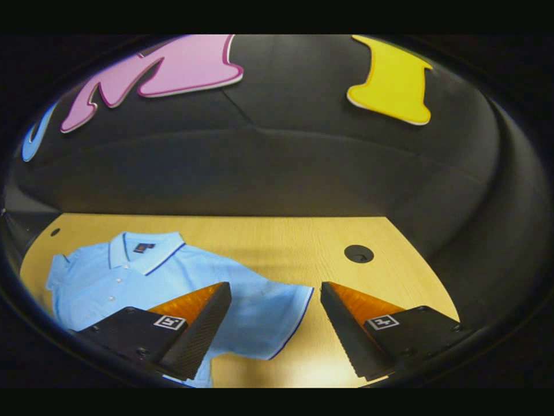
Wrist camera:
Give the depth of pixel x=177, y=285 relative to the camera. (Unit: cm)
19.5
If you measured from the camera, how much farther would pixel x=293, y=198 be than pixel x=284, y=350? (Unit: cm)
25.3
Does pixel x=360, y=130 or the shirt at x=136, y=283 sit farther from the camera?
pixel x=360, y=130
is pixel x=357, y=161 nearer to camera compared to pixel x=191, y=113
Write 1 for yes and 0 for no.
0
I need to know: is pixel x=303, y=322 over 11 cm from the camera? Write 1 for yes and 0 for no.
1
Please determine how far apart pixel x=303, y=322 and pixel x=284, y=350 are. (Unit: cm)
4.9
